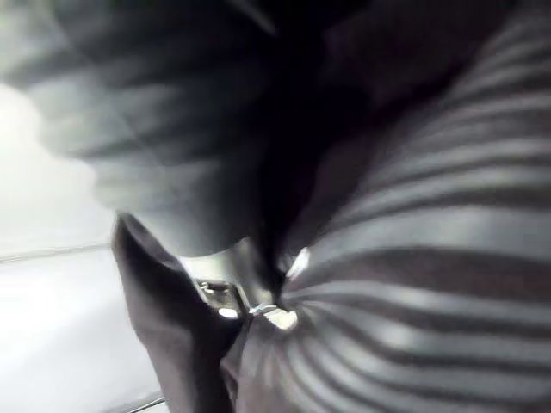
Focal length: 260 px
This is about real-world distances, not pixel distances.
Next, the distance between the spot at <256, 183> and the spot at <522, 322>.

The distance separating the spot at <256, 183> and the spot at <522, 322> is roughly 5.6 centimeters.

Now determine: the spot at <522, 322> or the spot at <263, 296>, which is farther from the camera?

In terms of distance to the camera, between the spot at <522, 322> and the spot at <263, 296> the larger belongs to the spot at <263, 296>.

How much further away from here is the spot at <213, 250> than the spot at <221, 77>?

The depth of the spot at <213, 250> exceeds that of the spot at <221, 77> by 2.3 centimeters.

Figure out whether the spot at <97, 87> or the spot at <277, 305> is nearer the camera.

Comparing how far the spot at <277, 305> and the spot at <97, 87> are from the camera, the nearer is the spot at <97, 87>.

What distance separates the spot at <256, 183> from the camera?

The camera is separated from the spot at <256, 183> by 6.9 centimeters.

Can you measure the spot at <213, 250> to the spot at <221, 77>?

The vector from the spot at <213, 250> to the spot at <221, 77> has a length of 4.4 centimeters.

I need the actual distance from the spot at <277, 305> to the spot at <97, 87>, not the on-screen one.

Going straight from the spot at <277, 305> to the spot at <97, 87> covers 6.8 centimeters.

